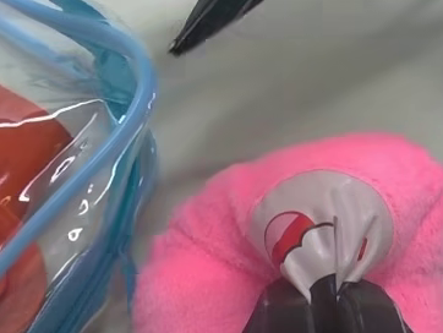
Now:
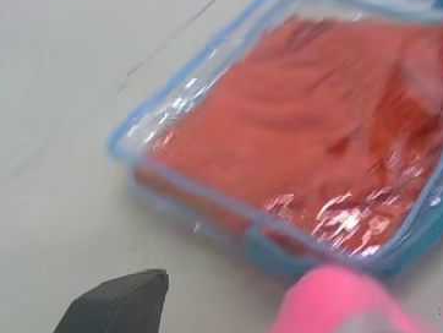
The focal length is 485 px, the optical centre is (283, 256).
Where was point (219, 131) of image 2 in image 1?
out of view
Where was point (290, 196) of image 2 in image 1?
out of view
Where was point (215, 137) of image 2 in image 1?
out of view
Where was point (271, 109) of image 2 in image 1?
out of view
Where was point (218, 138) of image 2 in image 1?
out of view
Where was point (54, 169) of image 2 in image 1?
out of view
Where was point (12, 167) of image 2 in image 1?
out of view
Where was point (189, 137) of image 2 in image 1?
out of view
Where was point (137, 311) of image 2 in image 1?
on the gripper
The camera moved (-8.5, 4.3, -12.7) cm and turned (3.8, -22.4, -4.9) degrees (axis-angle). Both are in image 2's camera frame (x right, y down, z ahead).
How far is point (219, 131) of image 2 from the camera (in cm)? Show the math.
In image 1: out of view, so can't triangulate
Depth ≈ 29.5 cm
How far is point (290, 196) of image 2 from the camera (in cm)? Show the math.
In image 1: out of view, so can't triangulate
Depth ≈ 25.8 cm
